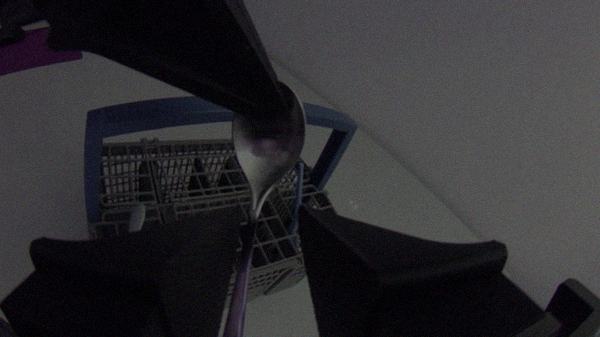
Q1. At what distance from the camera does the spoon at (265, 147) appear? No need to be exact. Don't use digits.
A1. One hundred three millimetres

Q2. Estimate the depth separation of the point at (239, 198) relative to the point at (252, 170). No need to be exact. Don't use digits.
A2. One hundred thirty-five millimetres

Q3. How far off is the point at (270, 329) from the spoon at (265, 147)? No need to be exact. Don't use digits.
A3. Two hundred fifty-nine millimetres

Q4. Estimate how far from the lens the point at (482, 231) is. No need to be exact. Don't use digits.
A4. Six hundred nine millimetres

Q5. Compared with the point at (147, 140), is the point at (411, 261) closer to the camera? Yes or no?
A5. Yes

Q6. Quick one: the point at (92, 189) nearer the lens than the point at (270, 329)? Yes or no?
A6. Yes

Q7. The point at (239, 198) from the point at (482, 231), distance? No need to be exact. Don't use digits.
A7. Six hundred seventy millimetres

